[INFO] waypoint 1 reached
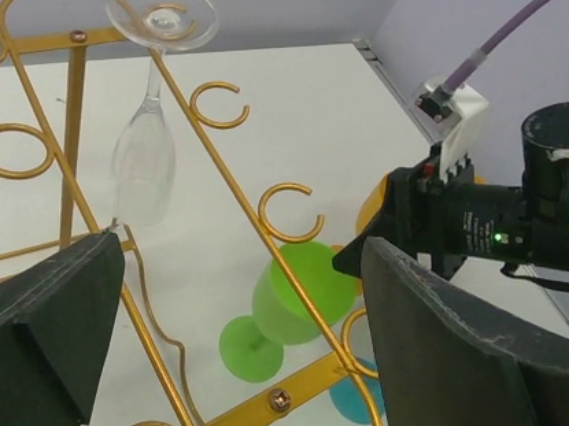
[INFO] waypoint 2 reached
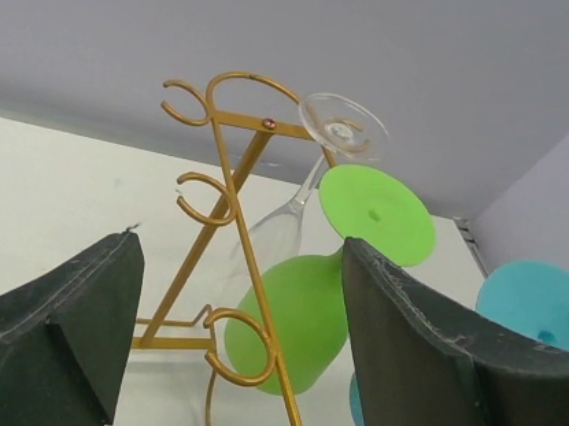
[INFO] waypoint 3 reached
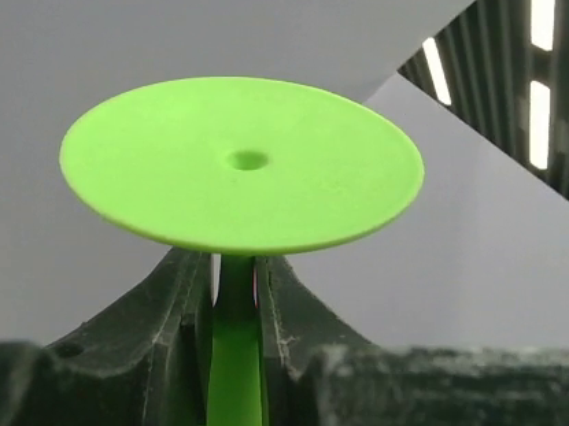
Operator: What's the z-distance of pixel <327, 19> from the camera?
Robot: about 31.1 inches
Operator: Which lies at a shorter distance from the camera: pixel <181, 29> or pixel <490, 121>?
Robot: pixel <181, 29>
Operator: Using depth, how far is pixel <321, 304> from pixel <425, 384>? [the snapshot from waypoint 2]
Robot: about 11.1 inches
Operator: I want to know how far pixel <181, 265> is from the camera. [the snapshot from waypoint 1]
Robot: about 24.6 inches
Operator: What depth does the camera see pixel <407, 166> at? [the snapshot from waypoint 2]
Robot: about 37.6 inches
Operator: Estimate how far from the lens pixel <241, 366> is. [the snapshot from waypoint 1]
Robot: about 23.0 inches
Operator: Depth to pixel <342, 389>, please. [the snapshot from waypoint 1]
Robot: about 24.0 inches
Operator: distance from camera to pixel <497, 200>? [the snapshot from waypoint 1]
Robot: about 14.9 inches
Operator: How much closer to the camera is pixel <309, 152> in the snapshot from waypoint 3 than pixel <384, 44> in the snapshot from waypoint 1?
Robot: 37.9 inches
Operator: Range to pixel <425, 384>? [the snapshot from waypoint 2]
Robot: about 3.0 inches
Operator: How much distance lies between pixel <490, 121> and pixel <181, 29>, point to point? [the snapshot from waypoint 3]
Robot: about 139.8 inches
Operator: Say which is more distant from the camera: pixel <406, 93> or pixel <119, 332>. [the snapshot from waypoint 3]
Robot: pixel <406, 93>
